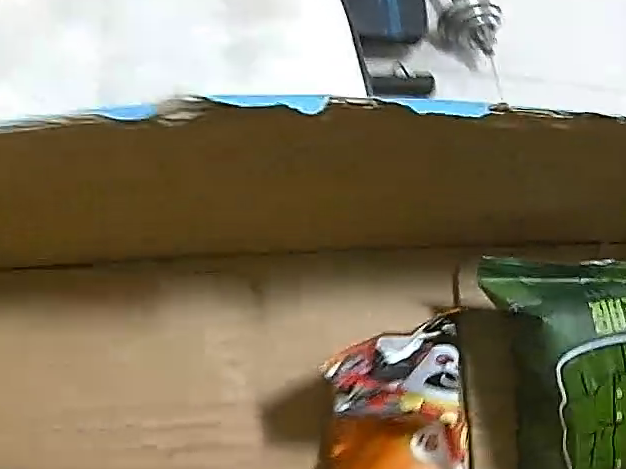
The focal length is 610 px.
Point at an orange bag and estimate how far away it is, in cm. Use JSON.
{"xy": [399, 437], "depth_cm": 19.7}
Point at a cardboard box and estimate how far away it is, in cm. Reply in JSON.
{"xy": [99, 310], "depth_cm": 24.1}
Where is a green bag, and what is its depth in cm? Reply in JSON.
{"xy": [588, 401], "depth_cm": 19.5}
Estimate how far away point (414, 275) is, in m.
0.254
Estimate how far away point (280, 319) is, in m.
0.247
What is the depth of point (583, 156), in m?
0.173
